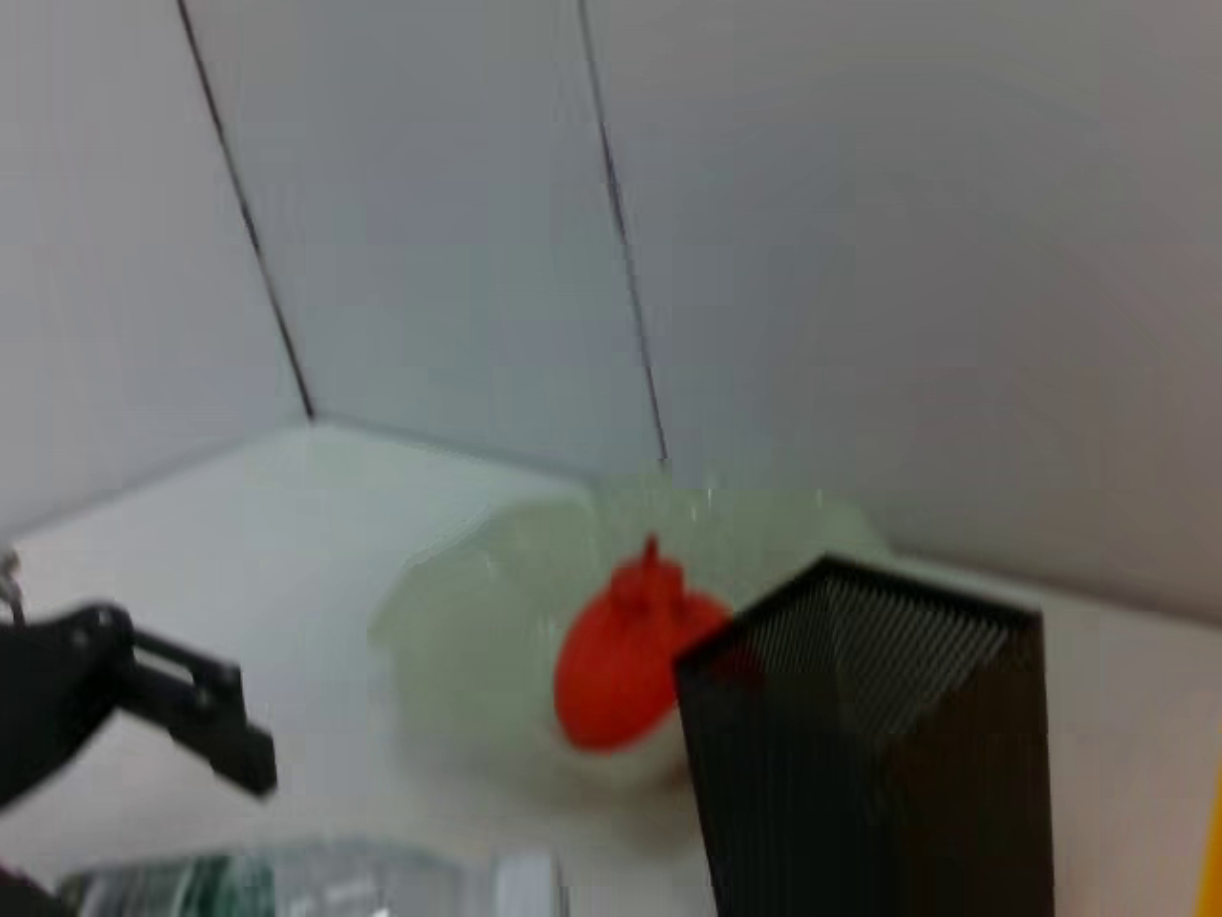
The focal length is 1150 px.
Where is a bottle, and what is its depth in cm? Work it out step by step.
Position in the image: (325, 877)
Edges: (65, 878), (558, 878)
Size in the image = 558 - 65 = 493 px
Physical size ≈ 15.1 cm
Distance = focal length × physical size / size in the image = 1150 × 15.1 / 493 = 35.2 cm
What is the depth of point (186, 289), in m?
0.872
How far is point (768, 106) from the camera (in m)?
0.526
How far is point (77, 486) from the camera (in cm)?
84.6
